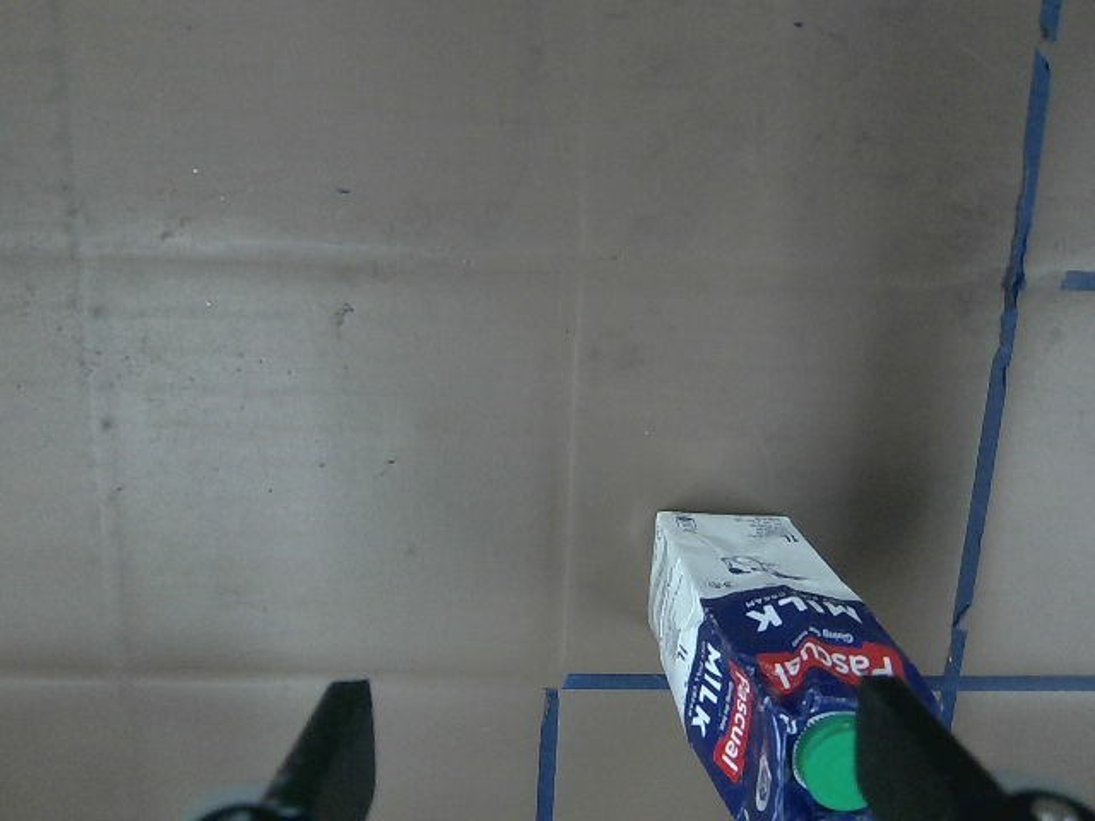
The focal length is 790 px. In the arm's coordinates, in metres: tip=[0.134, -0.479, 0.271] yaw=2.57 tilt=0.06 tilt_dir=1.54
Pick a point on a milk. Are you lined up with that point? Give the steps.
Milk: pixel (770, 669)
Spot straight below the gripper: (558, 445)
Gap right in the picture: about 0.069 m
Gap up in the picture: about -0.053 m
Picture right, in the arm's axes = (cos(yaw), sin(yaw)) = (cos(2.57), sin(2.57)) = (-0.841, 0.541)
Picture up, in the arm's axes = (-sin(yaw), cos(yaw)) = (-0.541, -0.841)
Move = gap right * picture right + gap up * picture up = 0.069 * (-0.841, 0.541) + (-0.053) * (-0.541, -0.841) = (-0.029, 0.082) m
Goal = tip + move = (0.134, -0.479) + (-0.029, 0.082) = (0.105, -0.397) m
Distance to move = sqrt((-0.029)^2 + 0.082^2) = 0.087 m
Lined up (within 0.02 m)? 0.087 >= 0.02, so no
